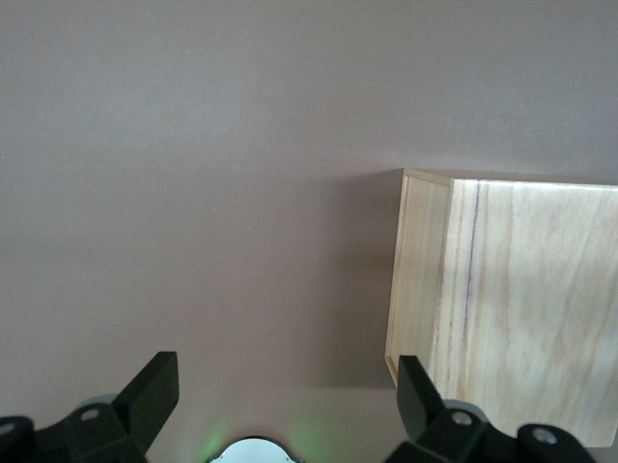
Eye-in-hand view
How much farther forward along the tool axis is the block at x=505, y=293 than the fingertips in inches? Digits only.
10.6
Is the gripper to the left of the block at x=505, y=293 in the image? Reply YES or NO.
YES.
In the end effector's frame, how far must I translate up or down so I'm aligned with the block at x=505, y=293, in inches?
1.2 down
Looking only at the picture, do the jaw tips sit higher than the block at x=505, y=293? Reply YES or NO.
NO.
